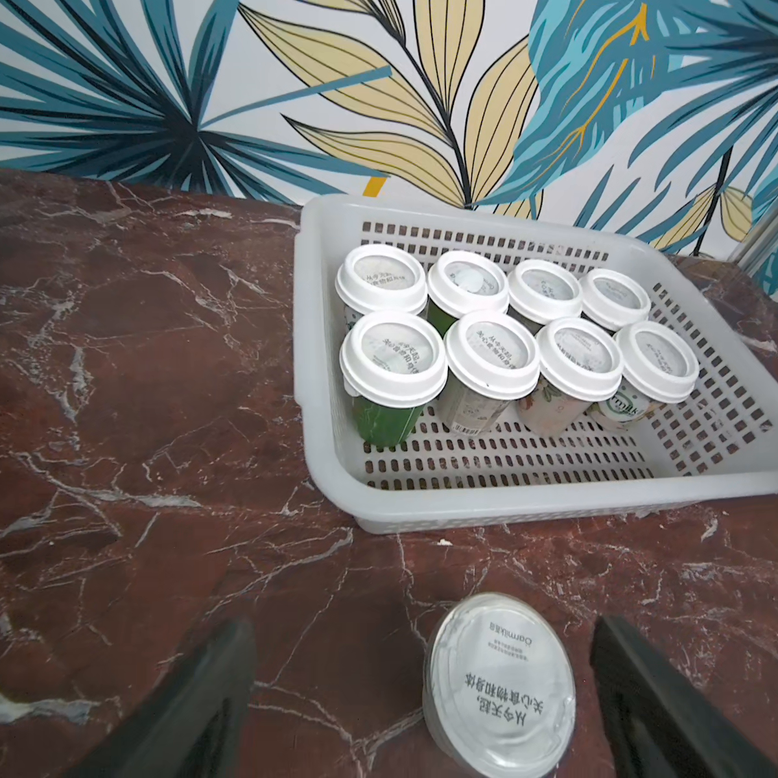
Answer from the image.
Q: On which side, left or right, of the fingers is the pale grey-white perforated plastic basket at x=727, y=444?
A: right
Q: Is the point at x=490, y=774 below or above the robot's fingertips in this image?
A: below
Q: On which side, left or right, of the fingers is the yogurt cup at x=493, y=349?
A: right
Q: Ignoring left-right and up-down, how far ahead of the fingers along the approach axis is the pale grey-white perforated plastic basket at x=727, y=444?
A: ~0.226 m
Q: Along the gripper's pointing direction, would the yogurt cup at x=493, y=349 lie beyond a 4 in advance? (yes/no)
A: yes
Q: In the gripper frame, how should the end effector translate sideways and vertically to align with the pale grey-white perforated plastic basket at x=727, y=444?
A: right by 0.242 m; down by 0.106 m
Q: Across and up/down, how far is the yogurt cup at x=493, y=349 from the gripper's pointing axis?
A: right by 0.054 m; down by 0.035 m
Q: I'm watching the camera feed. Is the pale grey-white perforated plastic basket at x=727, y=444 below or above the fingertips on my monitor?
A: above
